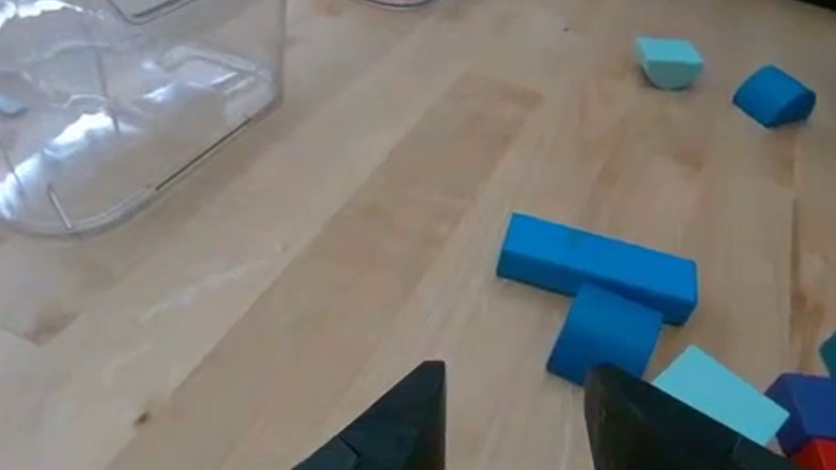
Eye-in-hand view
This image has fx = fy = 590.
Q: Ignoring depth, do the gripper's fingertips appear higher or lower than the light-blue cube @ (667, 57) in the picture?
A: Lower
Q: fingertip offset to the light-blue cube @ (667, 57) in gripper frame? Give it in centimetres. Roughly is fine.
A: Right by 11 centimeters, up by 7 centimeters, forward by 28 centimeters
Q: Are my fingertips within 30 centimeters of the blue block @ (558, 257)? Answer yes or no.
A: Yes
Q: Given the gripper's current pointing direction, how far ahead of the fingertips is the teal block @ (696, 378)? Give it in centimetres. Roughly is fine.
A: ~7 centimeters
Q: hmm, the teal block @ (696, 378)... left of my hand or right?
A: Right
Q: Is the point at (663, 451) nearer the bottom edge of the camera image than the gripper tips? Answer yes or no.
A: Yes
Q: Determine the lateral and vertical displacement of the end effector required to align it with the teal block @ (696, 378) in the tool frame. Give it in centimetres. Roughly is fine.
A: Right by 7 centimeters, down by 3 centimeters
